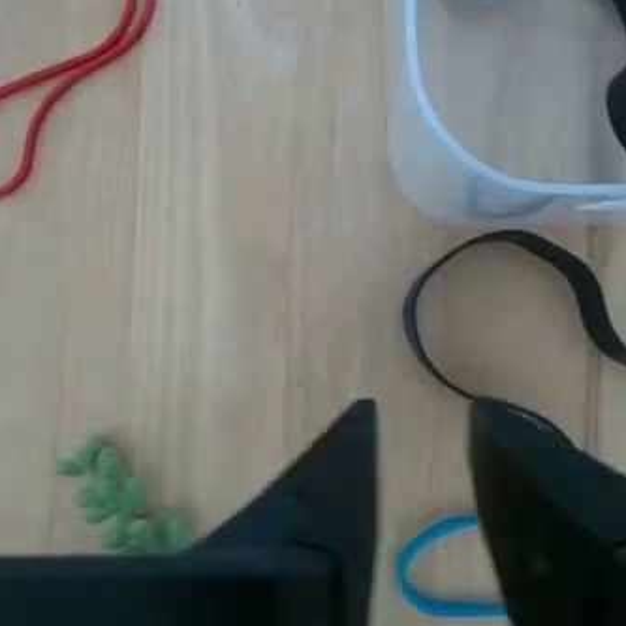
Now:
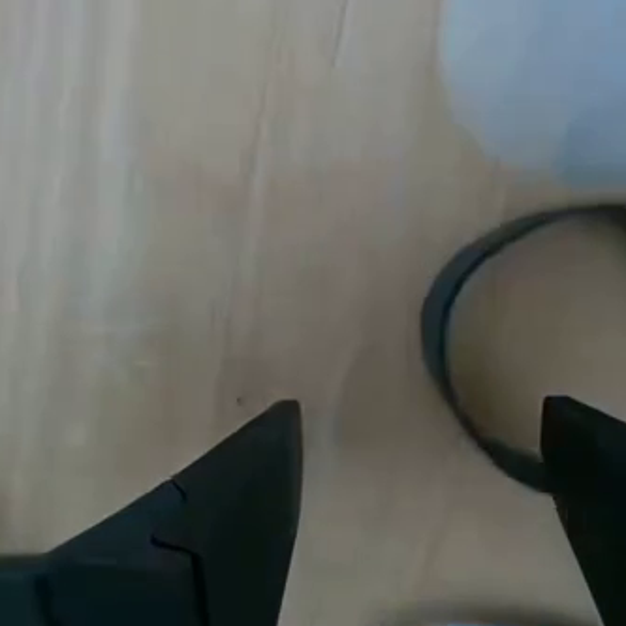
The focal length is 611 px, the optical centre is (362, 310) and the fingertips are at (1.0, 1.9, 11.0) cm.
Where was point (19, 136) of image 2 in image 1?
[157, 235]
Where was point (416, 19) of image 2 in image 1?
[374, 142]
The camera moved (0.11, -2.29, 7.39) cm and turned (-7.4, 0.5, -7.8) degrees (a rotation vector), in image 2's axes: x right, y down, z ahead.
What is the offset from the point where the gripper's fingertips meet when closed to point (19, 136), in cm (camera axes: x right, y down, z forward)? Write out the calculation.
Match in image 1: (157, 235)
Lens distortion: small
With the camera's turn undone = (157, 235) rotated by (7.4, -0.5, 7.8) degrees = (163, 124)
Shift in x = 163 - 19 = 144 px
Pixels from centre = 163 - 362 = -199 px
Depth = (focal length * move right - pixels from centre * move ahead) / shift = (611 * 0.11 - (-199) * 7.39) / 144 = (67.21 - (-1470.61)) / 144 = 1537.82 / 144 = 10.7 cm
Right of the camera = (x - centre x) * depth / focal length = (19 - 362) * 10.7 / 611 = -6.0 cm
Down from the camera = (y - centre y) * depth / focal length = (136 - 310) * 10.7 / 611 = -3.0 cm
From the fingertips = (right, down, depth) - fingertips = (-6.0, -3.0, 10.7) - (1.0, 1.9, 11.0) = (-7.0, -4.9, -0.3) cm
Would the fingertips close on that exact spot? no
